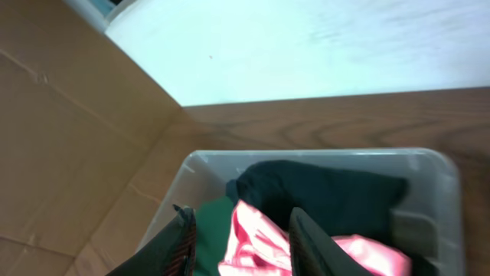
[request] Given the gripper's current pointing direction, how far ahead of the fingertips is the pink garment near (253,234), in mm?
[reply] 121 mm in the pointing direction.
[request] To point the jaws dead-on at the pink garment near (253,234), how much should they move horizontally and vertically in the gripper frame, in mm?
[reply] The sideways and vertical offset from the gripper's axis to the pink garment near (253,234) is 10 mm right and 129 mm down.
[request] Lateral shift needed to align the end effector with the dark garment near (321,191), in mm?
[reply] 88 mm right to line up with the dark garment near (321,191).
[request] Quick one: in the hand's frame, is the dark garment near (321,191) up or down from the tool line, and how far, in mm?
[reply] The up/down move of the end effector in its own frame that lines it up with the dark garment near (321,191) is 100 mm down.
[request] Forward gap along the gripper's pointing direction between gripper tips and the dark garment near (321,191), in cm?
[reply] I'd say 15.8 cm.
